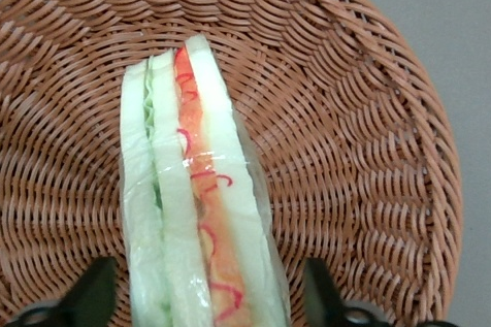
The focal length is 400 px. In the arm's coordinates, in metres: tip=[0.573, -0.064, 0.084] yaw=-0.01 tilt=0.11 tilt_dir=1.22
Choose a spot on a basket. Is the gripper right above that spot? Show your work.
Basket: at (23, 53)
Where the gripper would land: (212, 271)
Offset right in the picture ~ -0.100 m
Offset up in the picture ~ 0.099 m
Picture right, in the arm's axes = (cos(yaw), sin(yaw)) = (cos(-0.01), sin(-0.01)) = (1.000, -0.010)
Picture up, in the arm's axes = (-sin(yaw), cos(yaw)) = (0.010, 1.000)
Move = offset right * picture right + offset up * picture up = -0.100 * (1.000, -0.010) + 0.099 * (0.010, 1.000) = (-0.099, 0.100) m
Target = tip + move = (0.573, -0.064) + (-0.099, 0.100) = (0.474, 0.036) m
Length of the move = sqrt((-0.099)**2 + 0.100**2) = 0.141 m
Lined up (within 0.02 m)? 0.141 >= 0.02, so no
